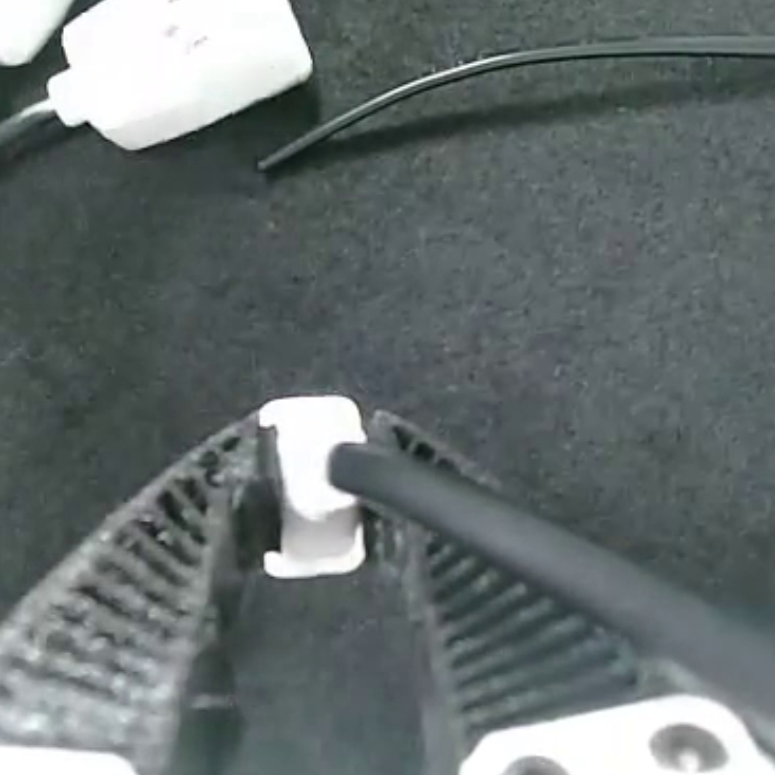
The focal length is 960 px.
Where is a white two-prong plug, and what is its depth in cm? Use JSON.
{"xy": [307, 493], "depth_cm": 12.5}
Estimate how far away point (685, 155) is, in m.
0.205
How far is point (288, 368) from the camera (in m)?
0.195
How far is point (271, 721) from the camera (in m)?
0.171
